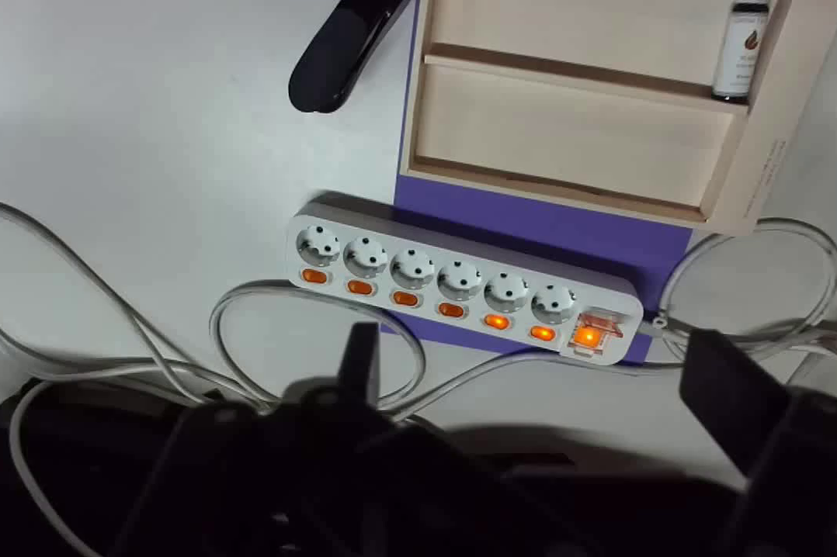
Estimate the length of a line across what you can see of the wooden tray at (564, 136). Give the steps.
Real span ≈ 28.8 cm
Edges: (406, 116), (799, 116)
Span in the image = 799 - 406 = 393 px
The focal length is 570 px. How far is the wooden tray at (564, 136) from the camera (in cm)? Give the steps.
Depth = focal length × real span / span in the image = 570 × 28.8 / 393 = 41.8 cm
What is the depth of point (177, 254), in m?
0.557
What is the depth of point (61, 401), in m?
0.634
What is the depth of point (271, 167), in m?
0.506
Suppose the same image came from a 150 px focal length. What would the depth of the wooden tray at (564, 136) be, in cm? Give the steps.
Depth = focal length × real span / span in the image = 150 × 28.8 / 393 = 11.0 cm
